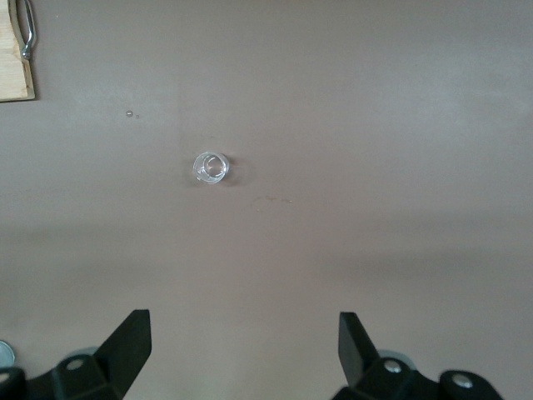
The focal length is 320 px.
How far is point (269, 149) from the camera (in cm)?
54.3
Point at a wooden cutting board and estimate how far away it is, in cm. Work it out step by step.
Position in the image: (15, 74)
Edge pixels: (17, 17), (17, 99)
Size in the image = 99 - 17 = 82 px
True size ~ 12.5 cm
Depth = focal length * true size / size in the image = 320 * 12.5 / 82 = 48.8 cm
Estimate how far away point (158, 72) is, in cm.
52.4
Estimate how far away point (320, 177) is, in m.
0.550
